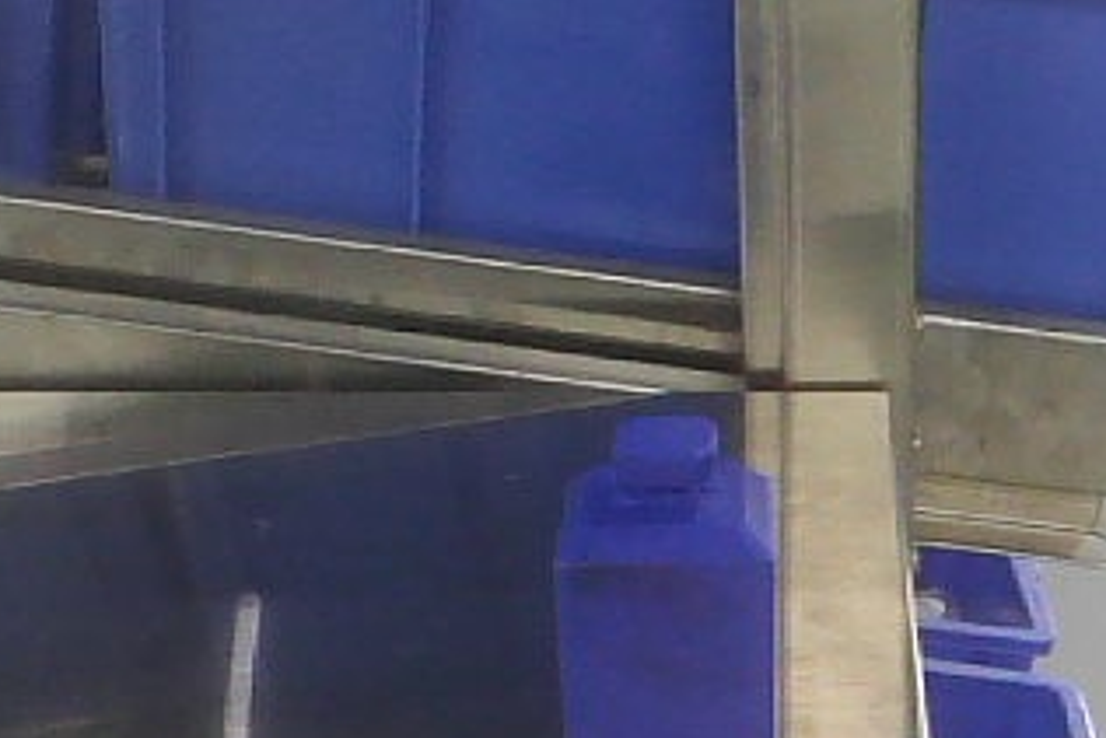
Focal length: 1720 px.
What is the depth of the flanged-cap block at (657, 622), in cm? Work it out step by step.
Actual span ~ 4.5 cm
Endpoints: (558, 622), (775, 622)
Apparent span = 775 - 558 = 217 px
Depth = focal length * actual span / apparent span = 1720 * 4.5 / 217 = 35.7 cm
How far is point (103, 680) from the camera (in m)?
0.440
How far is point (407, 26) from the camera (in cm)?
66.2
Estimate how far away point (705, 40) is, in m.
0.662
